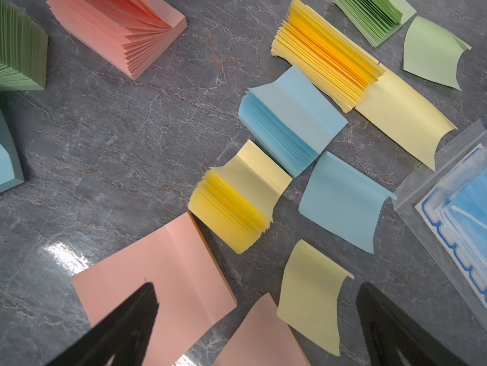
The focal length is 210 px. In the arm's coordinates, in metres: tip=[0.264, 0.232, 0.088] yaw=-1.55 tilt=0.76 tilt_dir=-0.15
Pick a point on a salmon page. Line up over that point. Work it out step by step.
Salmon page: at (258, 335)
Where the gripper would land: (241, 271)
Gap right in the image: about 0.014 m
Gap up in the image: about -0.044 m
Image right, in the arm's axes = (cos(yaw), sin(yaw)) = (cos(-1.55), sin(-1.55)) = (0.021, -1.000)
Image up, in the arm's axes = (-sin(yaw), cos(yaw)) = (1.000, 0.021)
Move = gap right * image right + gap up * image up = 0.014 * (0.021, -1.000) + (-0.044) * (1.000, 0.021) = (-0.044, -0.015) m
Target = tip + move = (0.264, 0.232) + (-0.044, -0.015) = (0.220, 0.217) m
Distance to move = sqrt((-0.044)^2 + (-0.015)^2) = 0.046 m
Lined up already (within 0.02 m)? 0.046 >= 0.02, so no
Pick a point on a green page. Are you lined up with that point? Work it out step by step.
Green page: at (433, 50)
Where the gripper would land: (241, 271)
Gap right in the image: about 0.249 m
Gap up in the image: about 0.254 m
Image right, in the arm's axes = (cos(yaw), sin(yaw)) = (cos(-1.55), sin(-1.55)) = (0.021, -1.000)
Image up, in the arm's axes = (-sin(yaw), cos(yaw)) = (1.000, 0.021)
Move = gap right * image right + gap up * image up = 0.249 * (0.021, -1.000) + 0.254 * (1.000, 0.021) = (0.259, -0.244) m
Target = tip + move = (0.264, 0.232) + (0.259, -0.244) = (0.523, -0.012) m
Distance to move = sqrt(0.259^2 + (-0.244)^2) = 0.356 m
Lined up (within 0.02 m)? 0.356 >= 0.02, so no
